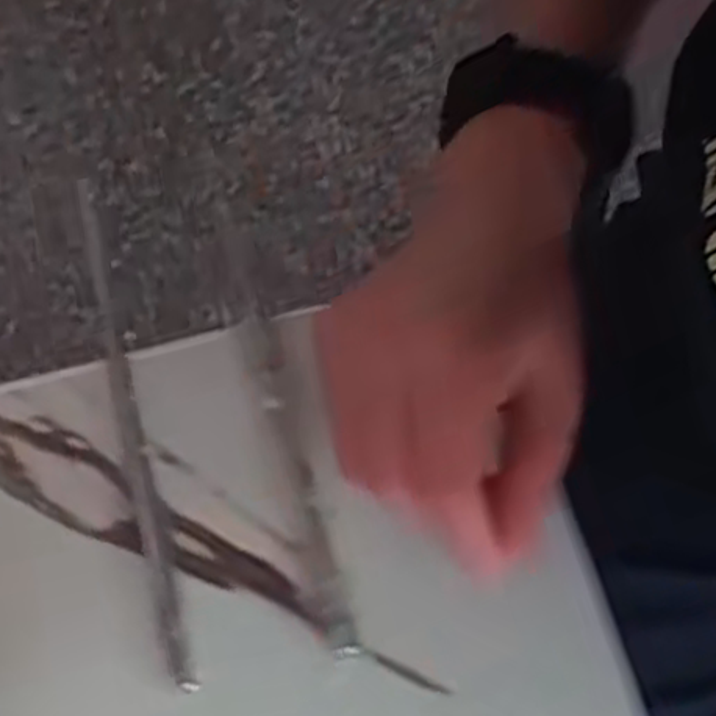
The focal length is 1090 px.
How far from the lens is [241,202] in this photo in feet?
4.01

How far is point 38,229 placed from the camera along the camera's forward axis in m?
1.19

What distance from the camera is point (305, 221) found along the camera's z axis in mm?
1210

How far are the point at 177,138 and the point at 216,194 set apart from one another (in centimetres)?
8.8

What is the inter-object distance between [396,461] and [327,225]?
0.91m

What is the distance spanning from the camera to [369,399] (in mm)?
324

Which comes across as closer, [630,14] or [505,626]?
[505,626]

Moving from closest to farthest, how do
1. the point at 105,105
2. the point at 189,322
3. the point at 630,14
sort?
the point at 630,14
the point at 189,322
the point at 105,105

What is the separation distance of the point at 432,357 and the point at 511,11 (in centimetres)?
116.5

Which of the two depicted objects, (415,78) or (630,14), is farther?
(415,78)

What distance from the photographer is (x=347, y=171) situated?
1.24 metres

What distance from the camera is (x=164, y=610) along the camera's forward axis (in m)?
0.33

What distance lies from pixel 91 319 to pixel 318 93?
0.38m

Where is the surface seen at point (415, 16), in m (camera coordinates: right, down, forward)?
(0.067, -0.410, 1.347)

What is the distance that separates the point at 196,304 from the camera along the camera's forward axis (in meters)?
1.17

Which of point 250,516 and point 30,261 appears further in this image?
point 30,261

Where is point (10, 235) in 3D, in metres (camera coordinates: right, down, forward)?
(-0.395, -0.140, 1.228)

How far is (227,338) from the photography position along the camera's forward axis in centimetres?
36.9

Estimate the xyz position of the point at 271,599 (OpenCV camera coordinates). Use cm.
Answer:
(-2.7, 7.6, 33.7)

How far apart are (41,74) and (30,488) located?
1050 mm

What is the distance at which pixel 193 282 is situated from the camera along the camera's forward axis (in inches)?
46.23

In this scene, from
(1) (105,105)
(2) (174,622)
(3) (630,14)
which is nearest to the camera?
(2) (174,622)

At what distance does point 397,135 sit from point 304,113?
112 mm
